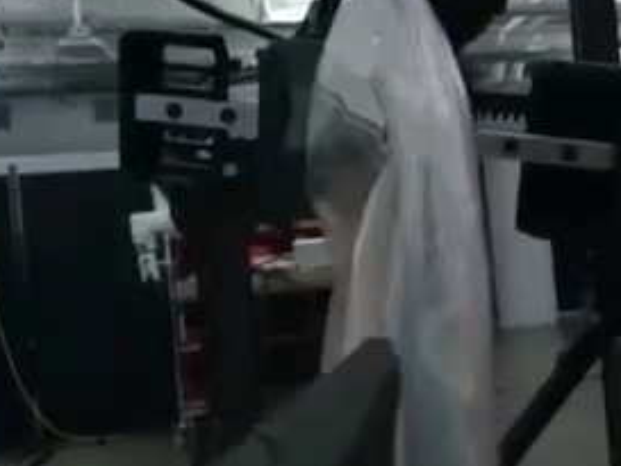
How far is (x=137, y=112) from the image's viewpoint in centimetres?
27.8

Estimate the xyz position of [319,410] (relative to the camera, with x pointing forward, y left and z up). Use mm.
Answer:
(81, -1, -19)

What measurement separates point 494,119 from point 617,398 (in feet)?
0.549

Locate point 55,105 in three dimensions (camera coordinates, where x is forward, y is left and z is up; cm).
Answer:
(538.0, 167.9, 86.1)

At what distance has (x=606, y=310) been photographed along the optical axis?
58.5 centimetres

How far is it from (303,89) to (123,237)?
458.7cm

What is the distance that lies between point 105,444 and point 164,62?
471.2 cm

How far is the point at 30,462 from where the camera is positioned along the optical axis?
440.9 centimetres

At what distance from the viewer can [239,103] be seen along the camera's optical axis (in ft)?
0.896

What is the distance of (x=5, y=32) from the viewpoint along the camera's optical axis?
5232 millimetres

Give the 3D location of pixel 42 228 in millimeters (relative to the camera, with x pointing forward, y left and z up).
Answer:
(4678, 1538, 25)

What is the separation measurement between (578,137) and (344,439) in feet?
0.658

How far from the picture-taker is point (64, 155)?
16.912 feet

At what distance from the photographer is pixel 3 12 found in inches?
192.24

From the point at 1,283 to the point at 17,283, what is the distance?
0.083 meters

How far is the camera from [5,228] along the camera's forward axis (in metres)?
4.672

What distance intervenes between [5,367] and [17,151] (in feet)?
5.049

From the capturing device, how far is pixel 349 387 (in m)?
0.088
